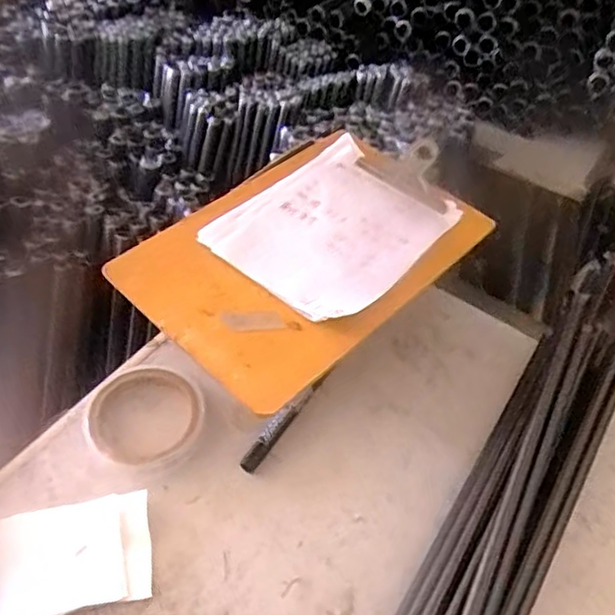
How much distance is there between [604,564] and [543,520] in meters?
0.08

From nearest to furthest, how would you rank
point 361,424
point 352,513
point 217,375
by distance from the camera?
point 217,375 < point 352,513 < point 361,424

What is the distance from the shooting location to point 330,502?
0.49 meters

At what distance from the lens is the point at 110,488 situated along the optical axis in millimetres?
481

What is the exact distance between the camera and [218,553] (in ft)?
1.50

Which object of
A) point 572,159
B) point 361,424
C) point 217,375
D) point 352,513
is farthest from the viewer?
point 572,159

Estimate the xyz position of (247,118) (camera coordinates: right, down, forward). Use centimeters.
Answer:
(-8.0, -24.9, 80.2)

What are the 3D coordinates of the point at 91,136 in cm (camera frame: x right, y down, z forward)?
(-30.7, -24.3, 86.3)

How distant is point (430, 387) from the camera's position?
1.856 feet

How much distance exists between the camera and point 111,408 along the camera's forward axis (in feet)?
1.70

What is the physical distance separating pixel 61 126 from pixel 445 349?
0.62 meters

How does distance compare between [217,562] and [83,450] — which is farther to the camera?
[83,450]

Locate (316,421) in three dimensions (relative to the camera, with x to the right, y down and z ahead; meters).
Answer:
(0.008, 0.100, 0.532)

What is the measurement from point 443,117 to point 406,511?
1.637 feet

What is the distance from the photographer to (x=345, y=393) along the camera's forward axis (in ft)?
1.81

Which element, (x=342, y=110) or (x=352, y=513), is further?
(x=342, y=110)

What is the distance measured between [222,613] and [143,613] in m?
0.06

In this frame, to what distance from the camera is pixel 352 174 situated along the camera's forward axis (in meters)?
0.58

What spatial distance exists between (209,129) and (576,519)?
63.7 cm

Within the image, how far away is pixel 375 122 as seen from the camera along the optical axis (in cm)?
78.9

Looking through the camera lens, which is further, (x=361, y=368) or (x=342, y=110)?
(x=342, y=110)

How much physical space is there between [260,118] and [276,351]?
0.45 metres

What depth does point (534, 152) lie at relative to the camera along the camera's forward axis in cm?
78.3
